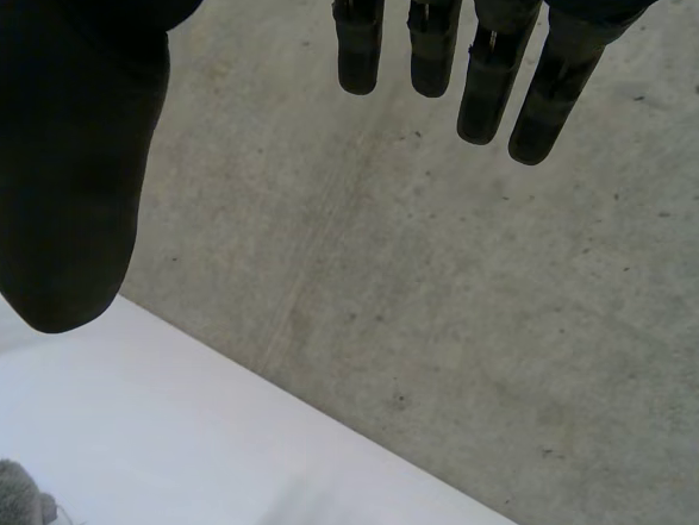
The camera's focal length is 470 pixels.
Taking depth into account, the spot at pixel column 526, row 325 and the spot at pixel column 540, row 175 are 20 cm apart.
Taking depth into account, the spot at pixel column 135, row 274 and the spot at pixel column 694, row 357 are 82 cm apart.
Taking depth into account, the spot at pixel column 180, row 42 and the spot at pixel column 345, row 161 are 34 cm apart.
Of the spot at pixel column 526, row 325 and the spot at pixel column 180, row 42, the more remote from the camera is the spot at pixel column 180, row 42.
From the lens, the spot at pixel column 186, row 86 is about 74 cm away.
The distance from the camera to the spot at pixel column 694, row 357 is 58 cm.
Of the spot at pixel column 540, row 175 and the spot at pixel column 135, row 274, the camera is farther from the spot at pixel column 135, row 274.
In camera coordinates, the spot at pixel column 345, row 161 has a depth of 68 cm.
